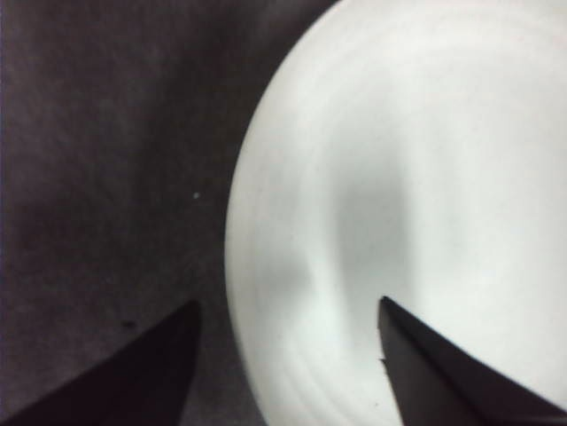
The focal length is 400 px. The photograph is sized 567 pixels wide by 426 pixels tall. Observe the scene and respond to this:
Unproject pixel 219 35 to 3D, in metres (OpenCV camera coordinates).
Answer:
(-0.025, -0.062, 0.142)

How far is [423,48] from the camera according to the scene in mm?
149

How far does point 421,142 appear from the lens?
0.15 m

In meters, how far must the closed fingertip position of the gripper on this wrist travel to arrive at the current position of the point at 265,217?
0.03

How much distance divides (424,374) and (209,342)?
75 millimetres

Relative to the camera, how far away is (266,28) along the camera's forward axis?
14.5cm

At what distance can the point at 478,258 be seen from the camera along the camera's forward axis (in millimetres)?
158

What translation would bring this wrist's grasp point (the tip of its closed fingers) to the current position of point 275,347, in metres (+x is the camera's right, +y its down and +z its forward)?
(-0.006, 0.013, 0.004)

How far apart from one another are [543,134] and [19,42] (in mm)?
196

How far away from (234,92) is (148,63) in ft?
0.10

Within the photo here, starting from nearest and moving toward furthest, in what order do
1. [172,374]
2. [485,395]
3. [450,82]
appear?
[485,395] → [172,374] → [450,82]

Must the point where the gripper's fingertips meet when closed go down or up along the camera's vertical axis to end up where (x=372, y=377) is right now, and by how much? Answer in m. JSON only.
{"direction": "down", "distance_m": 0.029}

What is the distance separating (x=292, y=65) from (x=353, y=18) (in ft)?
0.09

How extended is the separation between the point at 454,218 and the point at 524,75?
0.07 meters

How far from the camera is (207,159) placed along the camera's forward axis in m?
0.14

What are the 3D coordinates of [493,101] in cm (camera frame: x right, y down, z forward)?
(8.1, -4.5, 16.2)

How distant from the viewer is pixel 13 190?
4.97 inches

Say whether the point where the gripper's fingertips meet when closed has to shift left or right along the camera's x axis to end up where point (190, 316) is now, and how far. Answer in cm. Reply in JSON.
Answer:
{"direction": "left", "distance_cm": 2.8}

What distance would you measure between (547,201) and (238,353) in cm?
13.8

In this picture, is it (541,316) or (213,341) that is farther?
(541,316)

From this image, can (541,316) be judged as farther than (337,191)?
Yes

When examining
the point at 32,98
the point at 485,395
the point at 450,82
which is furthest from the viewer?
the point at 450,82

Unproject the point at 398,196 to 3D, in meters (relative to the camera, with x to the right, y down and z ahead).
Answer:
(0.041, -0.006, 0.151)

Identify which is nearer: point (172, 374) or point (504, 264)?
point (172, 374)

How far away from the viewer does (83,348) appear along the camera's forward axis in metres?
0.13

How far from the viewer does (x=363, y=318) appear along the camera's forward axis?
0.15m

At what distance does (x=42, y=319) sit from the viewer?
0.415 ft
